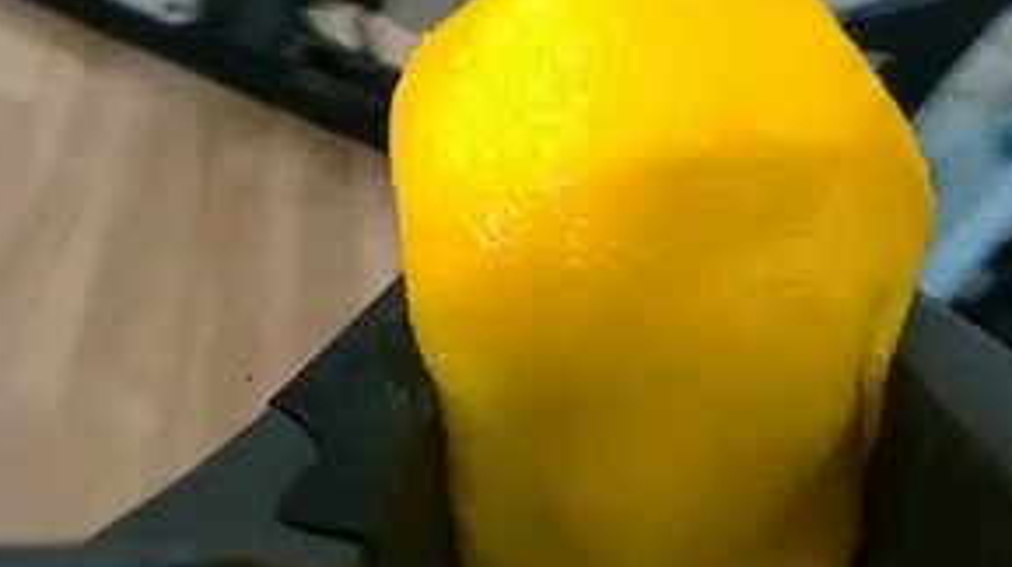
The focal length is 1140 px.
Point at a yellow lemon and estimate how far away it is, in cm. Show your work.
Position in the image: (660, 173)
Edge pixels: (404, 267), (915, 267)
Size in the image = 915 - 404 = 511 px
Physical size: about 3.7 cm
Depth = focal length * physical size / size in the image = 1140 * 3.7 / 511 = 8.3 cm
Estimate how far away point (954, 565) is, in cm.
7.1
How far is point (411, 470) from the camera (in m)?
0.071
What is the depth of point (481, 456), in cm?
8.3
